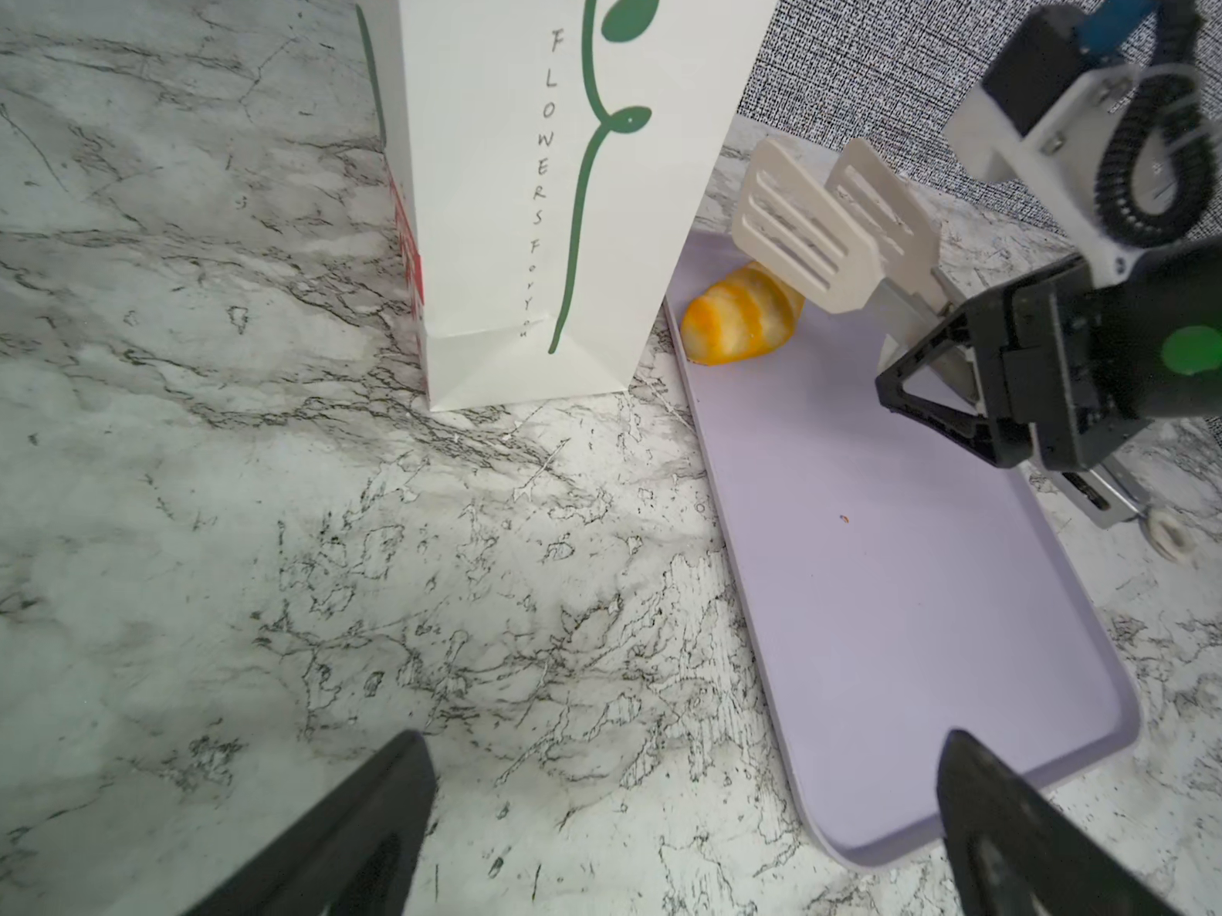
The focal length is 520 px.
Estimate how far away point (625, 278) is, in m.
0.240
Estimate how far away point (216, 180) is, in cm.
27.9
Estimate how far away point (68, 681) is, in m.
0.175
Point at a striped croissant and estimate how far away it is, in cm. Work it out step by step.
Pixel: (743, 316)
Opposite edges: (716, 283), (763, 353)
Size in pixels = √((763 - 716)² + (353 - 283)²) = 84 px
Physical size ≈ 5.3 cm
Depth = focal length × physical size / size in pixels = 520 × 5.3 / 84 = 32.8 cm
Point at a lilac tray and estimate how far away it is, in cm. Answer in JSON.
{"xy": [912, 596], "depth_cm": 31.9}
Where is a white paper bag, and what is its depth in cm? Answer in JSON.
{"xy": [557, 103], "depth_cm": 16.6}
